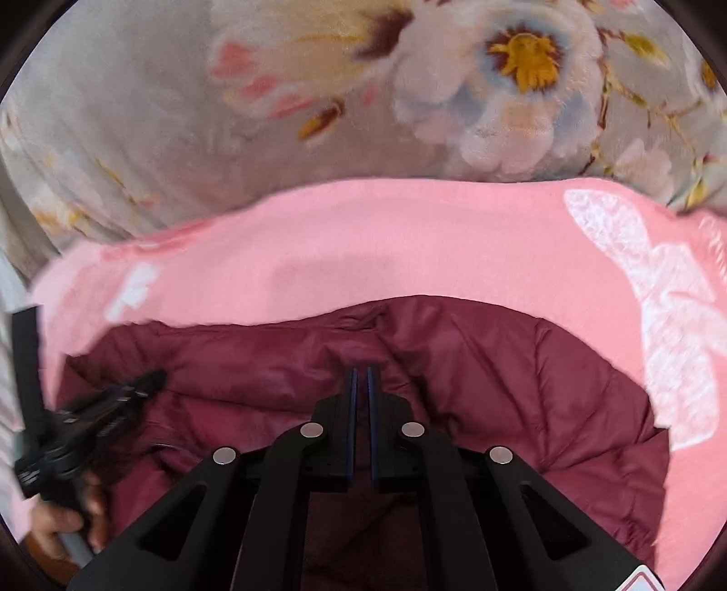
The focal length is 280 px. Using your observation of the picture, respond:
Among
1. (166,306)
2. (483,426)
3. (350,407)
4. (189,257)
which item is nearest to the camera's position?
(350,407)

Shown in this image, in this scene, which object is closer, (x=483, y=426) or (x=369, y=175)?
(x=483, y=426)

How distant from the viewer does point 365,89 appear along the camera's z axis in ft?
0.601

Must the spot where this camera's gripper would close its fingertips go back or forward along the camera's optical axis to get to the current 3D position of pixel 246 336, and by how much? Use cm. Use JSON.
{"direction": "forward", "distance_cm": 5.0}

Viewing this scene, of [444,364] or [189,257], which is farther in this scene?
[189,257]

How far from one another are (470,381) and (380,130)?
8.81 inches

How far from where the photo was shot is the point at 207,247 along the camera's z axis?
287 millimetres

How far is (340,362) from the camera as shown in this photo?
0.149 metres

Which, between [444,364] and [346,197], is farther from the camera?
[346,197]

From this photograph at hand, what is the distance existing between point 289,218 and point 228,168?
0.310ft

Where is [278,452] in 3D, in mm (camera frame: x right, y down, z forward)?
(-23, 39, 64)

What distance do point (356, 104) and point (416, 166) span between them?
0.095 m

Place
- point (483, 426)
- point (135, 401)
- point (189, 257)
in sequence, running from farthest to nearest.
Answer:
point (189, 257)
point (135, 401)
point (483, 426)

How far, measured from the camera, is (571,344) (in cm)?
12.1

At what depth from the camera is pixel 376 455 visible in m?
0.069

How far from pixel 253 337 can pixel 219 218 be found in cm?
23.1

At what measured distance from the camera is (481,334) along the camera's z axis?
0.441 feet

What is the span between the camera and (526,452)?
0.325 feet

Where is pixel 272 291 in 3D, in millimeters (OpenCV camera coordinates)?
(-71, -10, 210)

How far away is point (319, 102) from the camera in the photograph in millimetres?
192

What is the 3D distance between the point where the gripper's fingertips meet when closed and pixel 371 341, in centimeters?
2.7

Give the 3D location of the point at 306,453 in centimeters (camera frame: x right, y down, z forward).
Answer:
(-1.6, 4.0, 6.8)

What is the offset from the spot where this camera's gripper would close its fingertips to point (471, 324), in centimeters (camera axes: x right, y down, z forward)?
(5.4, -2.6, 0.9)

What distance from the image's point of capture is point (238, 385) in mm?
160

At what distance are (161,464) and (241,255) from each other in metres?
0.193

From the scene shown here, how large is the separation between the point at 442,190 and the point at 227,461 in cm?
27.5

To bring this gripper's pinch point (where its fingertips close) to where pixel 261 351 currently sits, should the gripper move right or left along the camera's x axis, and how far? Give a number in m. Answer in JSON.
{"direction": "left", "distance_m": 0.066}
